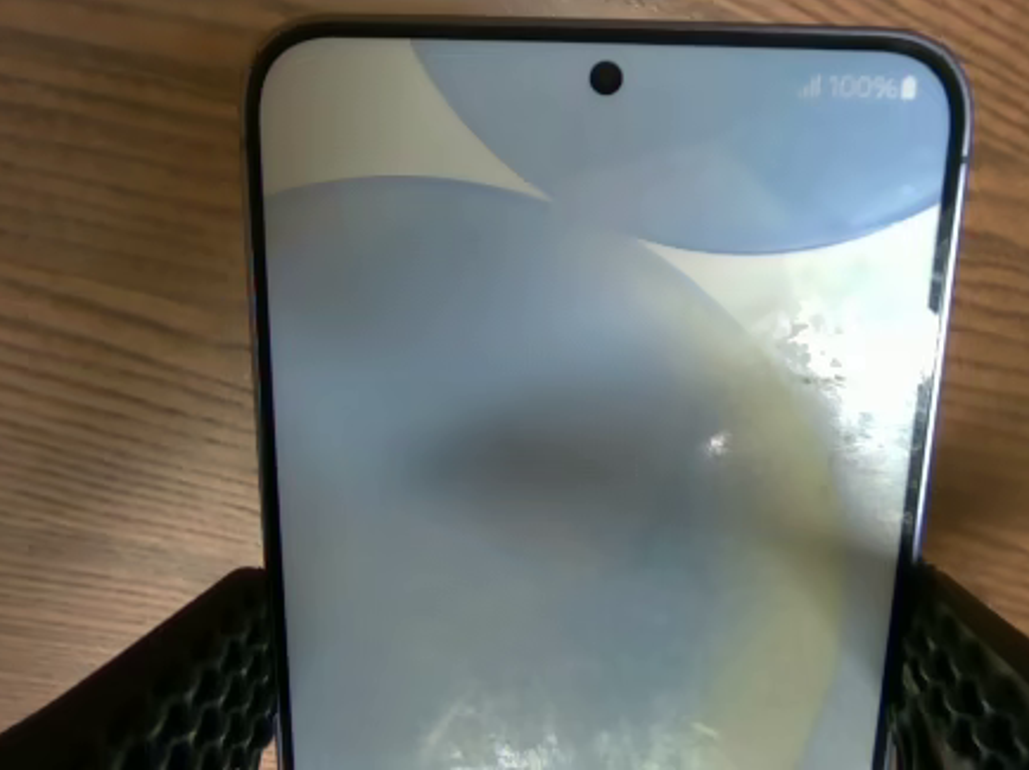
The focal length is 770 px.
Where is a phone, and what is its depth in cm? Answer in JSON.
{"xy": [605, 221], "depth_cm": 8.1}
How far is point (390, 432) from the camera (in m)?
0.086
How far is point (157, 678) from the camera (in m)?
0.067
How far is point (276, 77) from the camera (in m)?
0.077
